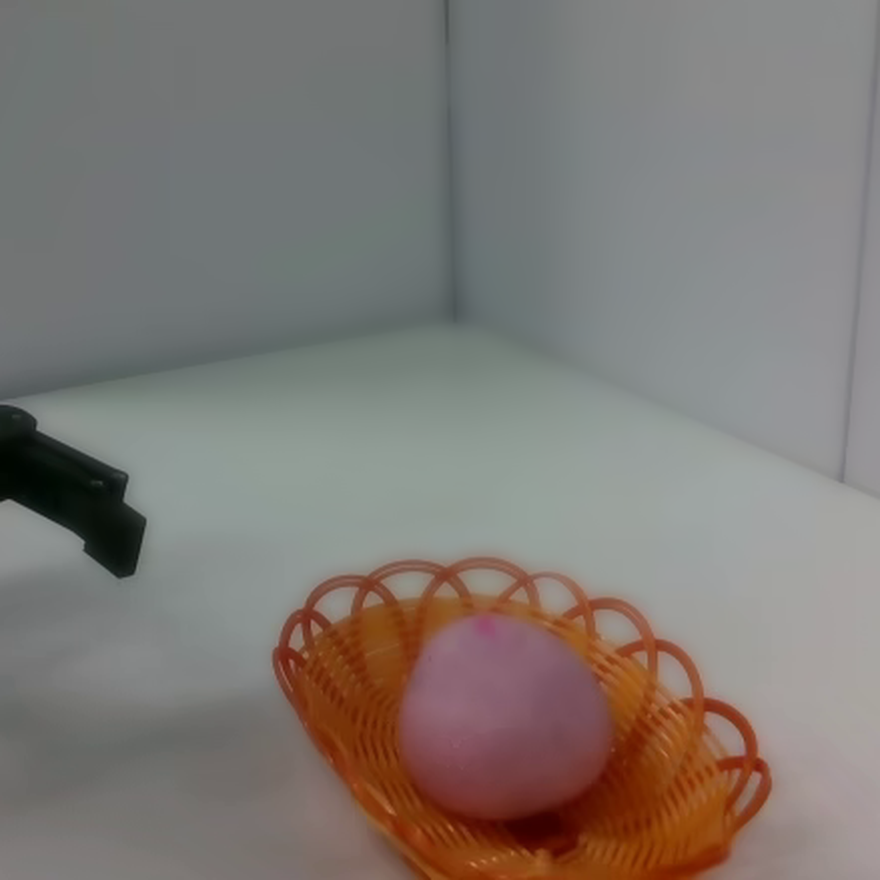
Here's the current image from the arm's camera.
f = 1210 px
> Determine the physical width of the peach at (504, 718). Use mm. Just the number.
66
